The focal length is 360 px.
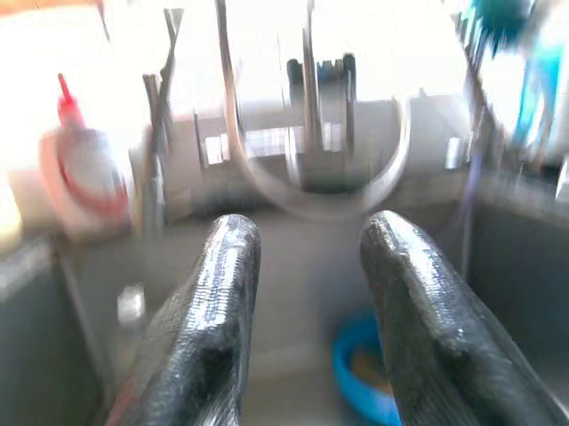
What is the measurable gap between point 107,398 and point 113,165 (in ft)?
0.989

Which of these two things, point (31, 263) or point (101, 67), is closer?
point (31, 263)

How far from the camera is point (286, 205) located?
16.70 inches

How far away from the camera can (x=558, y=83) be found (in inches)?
15.30

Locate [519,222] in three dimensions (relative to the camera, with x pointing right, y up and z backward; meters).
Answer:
(0.258, -0.011, -0.388)

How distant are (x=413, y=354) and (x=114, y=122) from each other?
0.460 meters

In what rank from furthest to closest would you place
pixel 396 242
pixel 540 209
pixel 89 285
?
pixel 89 285 → pixel 540 209 → pixel 396 242

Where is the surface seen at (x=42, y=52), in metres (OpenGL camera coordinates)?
(-0.294, 0.192, -0.418)

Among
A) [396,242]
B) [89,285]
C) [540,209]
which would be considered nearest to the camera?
[396,242]

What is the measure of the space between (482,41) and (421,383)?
13.37 inches

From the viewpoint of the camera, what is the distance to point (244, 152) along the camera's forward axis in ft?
1.373

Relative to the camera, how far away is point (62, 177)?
15.31 inches

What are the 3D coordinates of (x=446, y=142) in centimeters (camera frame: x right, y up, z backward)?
(21.3, 9.4, -46.9)

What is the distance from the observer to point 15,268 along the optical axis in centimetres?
36.8

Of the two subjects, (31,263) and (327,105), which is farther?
(327,105)

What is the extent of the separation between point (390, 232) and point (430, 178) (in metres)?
0.428

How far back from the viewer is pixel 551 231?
0.350 meters

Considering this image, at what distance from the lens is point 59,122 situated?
0.395 m

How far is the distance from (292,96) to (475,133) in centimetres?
24.1

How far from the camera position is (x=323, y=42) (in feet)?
1.377

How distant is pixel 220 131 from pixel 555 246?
0.383 m

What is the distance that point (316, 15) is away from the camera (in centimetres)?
40.6
